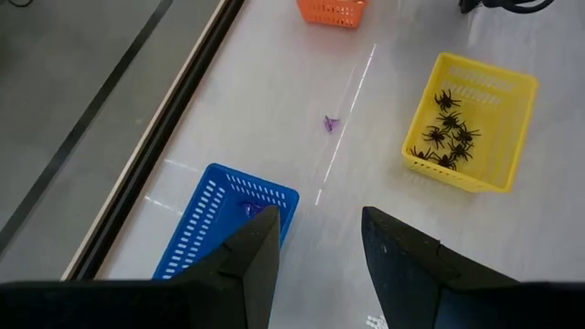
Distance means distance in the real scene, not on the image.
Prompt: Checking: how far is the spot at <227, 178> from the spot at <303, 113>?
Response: Straight line: 14 cm.

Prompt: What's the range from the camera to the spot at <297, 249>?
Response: That's 35 cm.

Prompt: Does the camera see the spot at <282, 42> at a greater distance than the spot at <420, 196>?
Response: Yes.

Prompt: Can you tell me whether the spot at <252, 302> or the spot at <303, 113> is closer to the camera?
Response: The spot at <252, 302>.

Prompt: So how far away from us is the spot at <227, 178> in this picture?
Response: Looks like 35 cm.

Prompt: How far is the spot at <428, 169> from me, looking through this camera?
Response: I'd say 34 cm.

